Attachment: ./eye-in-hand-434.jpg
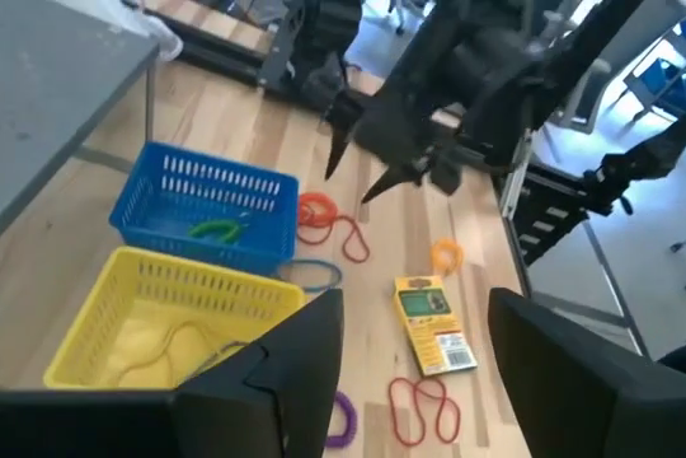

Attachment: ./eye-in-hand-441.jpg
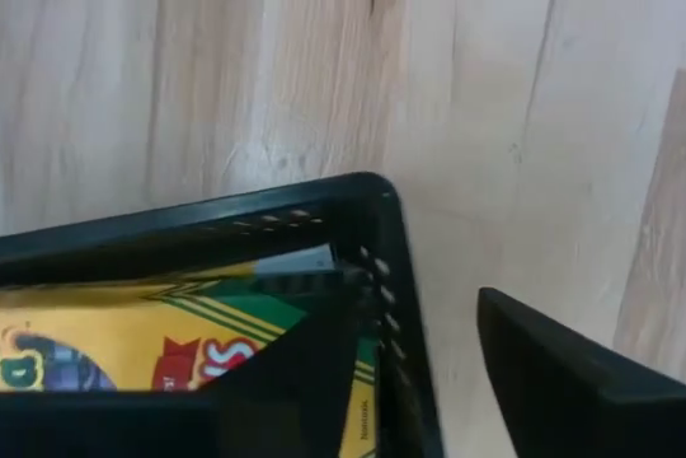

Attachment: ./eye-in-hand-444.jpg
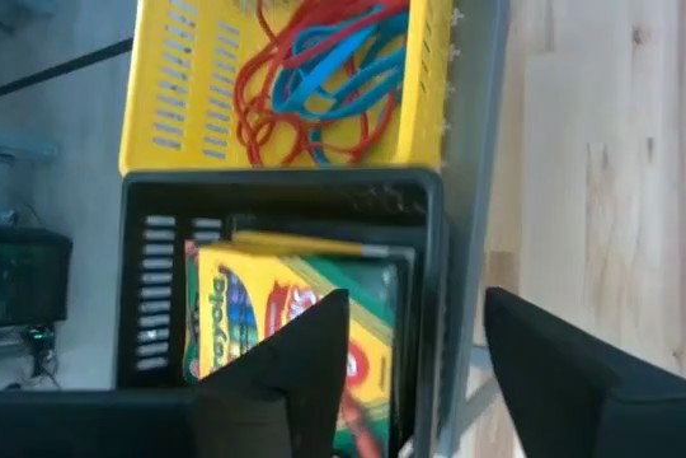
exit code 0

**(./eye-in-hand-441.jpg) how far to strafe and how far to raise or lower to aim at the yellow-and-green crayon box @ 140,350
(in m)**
0.070 metres to the left and 0.006 metres down in the gripper's own frame.

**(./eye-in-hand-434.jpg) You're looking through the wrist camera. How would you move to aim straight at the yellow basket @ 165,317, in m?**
It needs 0.199 metres to the left and 0.134 metres down.

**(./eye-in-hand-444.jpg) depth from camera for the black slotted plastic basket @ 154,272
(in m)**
It's about 0.199 metres away.

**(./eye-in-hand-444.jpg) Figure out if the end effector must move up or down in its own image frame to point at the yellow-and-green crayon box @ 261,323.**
Move the hand down.

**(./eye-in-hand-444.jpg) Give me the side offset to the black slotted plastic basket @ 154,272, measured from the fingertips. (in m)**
Probably 0.122 metres to the left.

